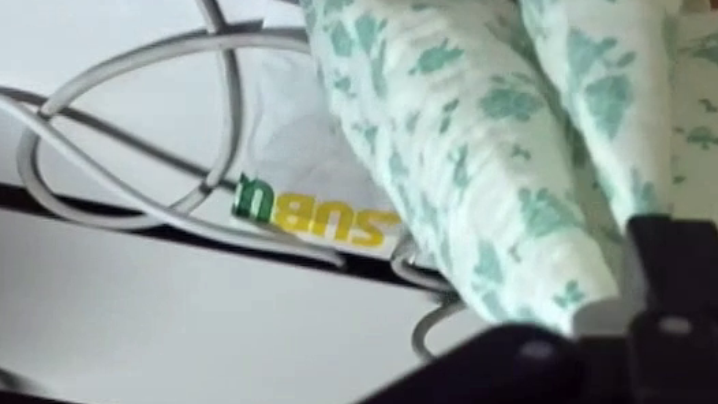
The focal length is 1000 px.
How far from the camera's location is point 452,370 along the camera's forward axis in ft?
0.38

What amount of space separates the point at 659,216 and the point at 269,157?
482 mm

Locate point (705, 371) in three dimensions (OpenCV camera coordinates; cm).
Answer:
(4.0, 2.0, 11.3)

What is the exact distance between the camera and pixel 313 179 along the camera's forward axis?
2.085 feet

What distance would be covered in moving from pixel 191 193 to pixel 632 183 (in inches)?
20.12

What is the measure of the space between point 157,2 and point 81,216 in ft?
0.53

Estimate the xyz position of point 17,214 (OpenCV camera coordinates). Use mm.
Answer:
(-219, 8, 687)

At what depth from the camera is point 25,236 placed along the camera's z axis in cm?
69.6

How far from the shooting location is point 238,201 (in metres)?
0.65

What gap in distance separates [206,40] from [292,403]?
28.9 cm

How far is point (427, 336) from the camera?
70.3cm

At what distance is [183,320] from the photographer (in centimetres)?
72.1

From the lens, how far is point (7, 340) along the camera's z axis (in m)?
0.75

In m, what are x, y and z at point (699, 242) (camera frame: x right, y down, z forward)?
(0.053, 0.006, 0.150)

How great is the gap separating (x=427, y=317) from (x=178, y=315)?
17.3 centimetres

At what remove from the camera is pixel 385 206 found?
639 mm

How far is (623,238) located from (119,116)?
507 mm

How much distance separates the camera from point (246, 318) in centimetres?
71.4
